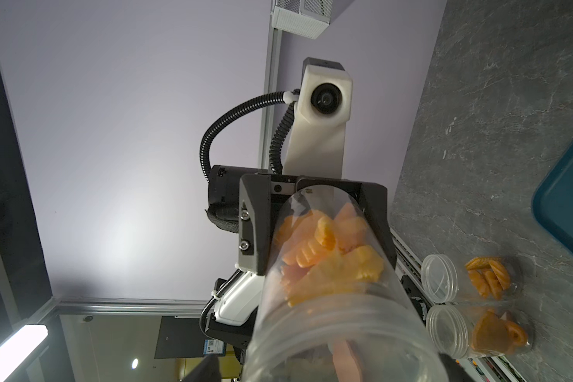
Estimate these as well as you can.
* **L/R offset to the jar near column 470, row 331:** right: 19.0 cm
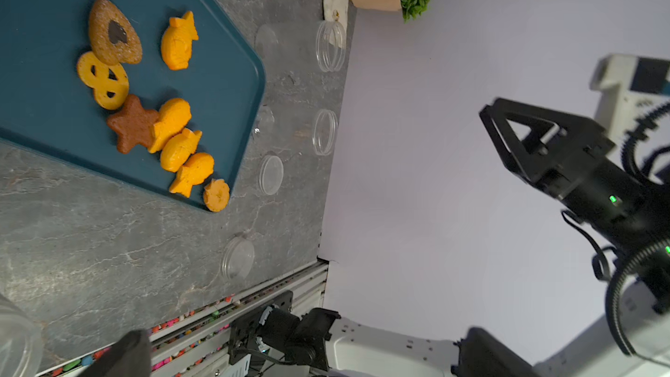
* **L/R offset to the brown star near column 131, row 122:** left: 15.2 cm
